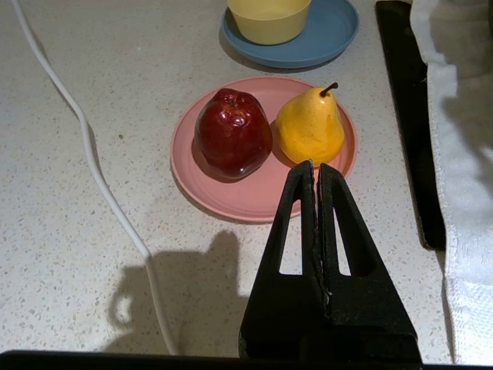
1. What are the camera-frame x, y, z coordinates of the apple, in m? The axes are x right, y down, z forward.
-0.043, -0.048, 0.305
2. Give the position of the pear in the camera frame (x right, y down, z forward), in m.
0.027, -0.061, 0.320
